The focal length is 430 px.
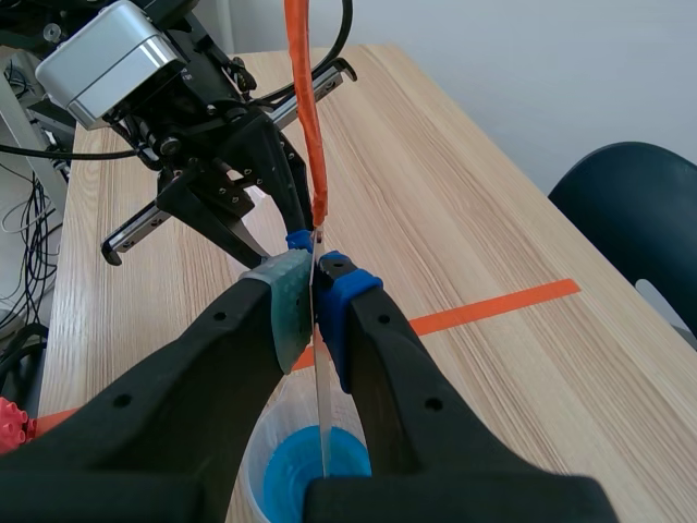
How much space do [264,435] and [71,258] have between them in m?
0.298

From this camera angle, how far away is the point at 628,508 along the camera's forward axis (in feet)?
1.061

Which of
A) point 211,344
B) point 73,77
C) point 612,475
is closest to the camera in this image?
point 211,344

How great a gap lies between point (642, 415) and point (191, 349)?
0.429 m

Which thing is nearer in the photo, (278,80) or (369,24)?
(278,80)

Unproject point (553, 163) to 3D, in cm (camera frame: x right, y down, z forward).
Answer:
(48.6, -23.4, 103.8)

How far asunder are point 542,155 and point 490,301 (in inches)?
28.76

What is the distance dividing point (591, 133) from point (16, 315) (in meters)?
1.535

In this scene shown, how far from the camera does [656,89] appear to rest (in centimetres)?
84.3

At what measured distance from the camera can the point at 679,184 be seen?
1.639ft

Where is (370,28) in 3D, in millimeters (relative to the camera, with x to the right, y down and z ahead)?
(33, -495, 908)

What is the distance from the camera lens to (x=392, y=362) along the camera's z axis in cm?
7.6

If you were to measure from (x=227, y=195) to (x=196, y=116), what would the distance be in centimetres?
4.5

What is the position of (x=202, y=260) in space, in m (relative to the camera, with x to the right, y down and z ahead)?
(-0.168, 0.002, 0.466)

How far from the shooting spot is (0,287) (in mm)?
1164

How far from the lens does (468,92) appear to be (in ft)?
3.186

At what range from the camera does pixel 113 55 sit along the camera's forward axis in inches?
6.31

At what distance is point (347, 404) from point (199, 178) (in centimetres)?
23.5

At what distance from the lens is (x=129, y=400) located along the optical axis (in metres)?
0.066

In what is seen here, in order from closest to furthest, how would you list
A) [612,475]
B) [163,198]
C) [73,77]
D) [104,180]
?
[73,77], [163,198], [612,475], [104,180]

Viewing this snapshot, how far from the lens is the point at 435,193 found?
0.565m

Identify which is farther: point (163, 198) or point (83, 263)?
point (83, 263)

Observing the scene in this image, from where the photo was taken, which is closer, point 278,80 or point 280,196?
point 280,196
